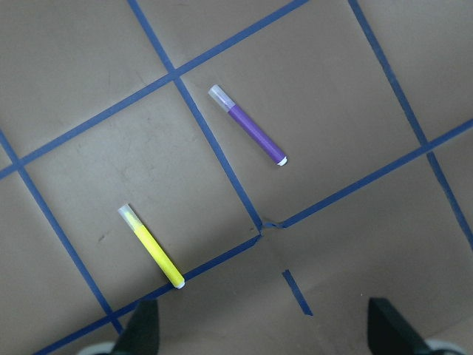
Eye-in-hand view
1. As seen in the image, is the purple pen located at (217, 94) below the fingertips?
no
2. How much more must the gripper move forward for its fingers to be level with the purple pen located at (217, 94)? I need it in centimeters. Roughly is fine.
29 cm
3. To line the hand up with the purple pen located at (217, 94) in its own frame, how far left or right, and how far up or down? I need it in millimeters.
39 mm to the left, 135 mm up
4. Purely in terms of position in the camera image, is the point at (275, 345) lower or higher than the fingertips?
lower
